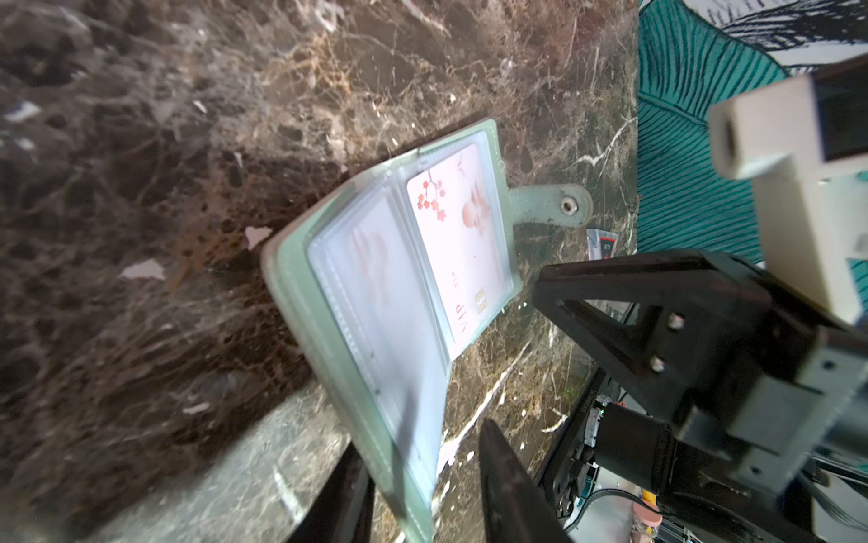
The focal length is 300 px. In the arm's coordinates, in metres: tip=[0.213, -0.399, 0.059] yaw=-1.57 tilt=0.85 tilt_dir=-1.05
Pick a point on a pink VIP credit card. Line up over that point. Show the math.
Pink VIP credit card: pixel (447, 191)
Where the gripper would land: (413, 432)
Error right in the image ≈ 0.052 m
Error up in the image ≈ 0.078 m
Image right, in the arm's axes = (cos(yaw), sin(yaw)) = (cos(-1.57), sin(-1.57)) = (0.001, -1.000)
Image up, in the arm's axes = (-sin(yaw), cos(yaw)) = (1.000, 0.001)
Move = error right × image right + error up × image up = 0.052 × (0.001, -1.000) + 0.078 × (1.000, 0.001) = (0.078, -0.052) m
Goal = tip + move = (0.213, -0.399) + (0.078, -0.052) = (0.291, -0.451) m
Distance to move = √(0.078² + (-0.052)²) = 0.094 m
Lined up to begin with (within 0.02 m)? 0.094 ≥ 0.02, so no
